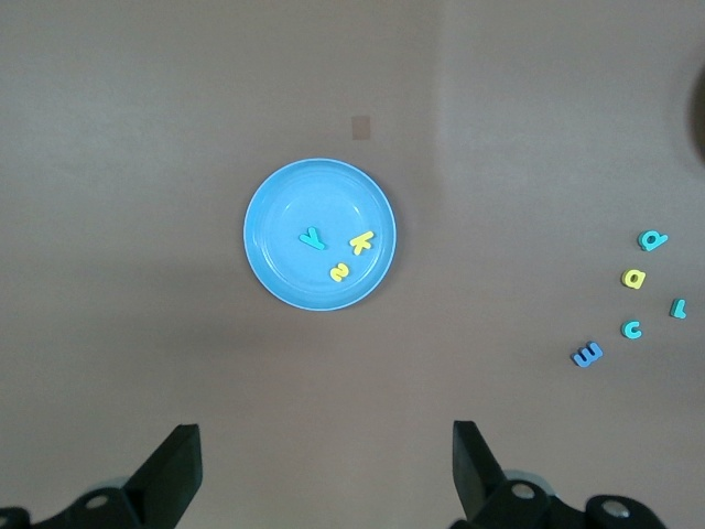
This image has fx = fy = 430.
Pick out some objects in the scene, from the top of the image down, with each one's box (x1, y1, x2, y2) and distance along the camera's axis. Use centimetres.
1. blue plate: [243, 159, 397, 311], 57.1 cm
2. blue letter: [638, 230, 669, 251], 57.0 cm
3. yellow letter: [349, 231, 375, 256], 56.8 cm
4. yellow letter: [329, 262, 349, 282], 57.5 cm
5. yellow letter: [621, 269, 646, 290], 57.8 cm
6. blue letter: [671, 299, 686, 320], 58.0 cm
7. blue letter: [621, 321, 642, 339], 58.6 cm
8. blue letter: [571, 342, 603, 368], 59.3 cm

